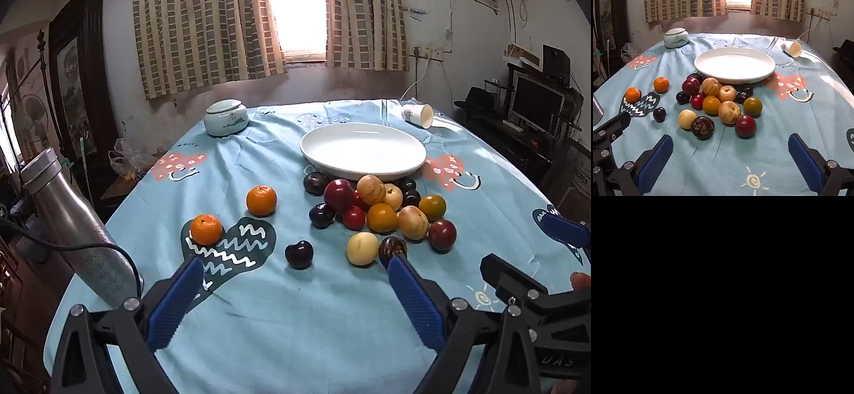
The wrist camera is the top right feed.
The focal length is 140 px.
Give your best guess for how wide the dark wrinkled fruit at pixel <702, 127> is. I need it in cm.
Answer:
4.2
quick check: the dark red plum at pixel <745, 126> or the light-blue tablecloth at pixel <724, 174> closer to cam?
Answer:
light-blue tablecloth
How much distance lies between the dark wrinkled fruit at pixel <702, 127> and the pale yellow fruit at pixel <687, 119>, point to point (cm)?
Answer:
3.4
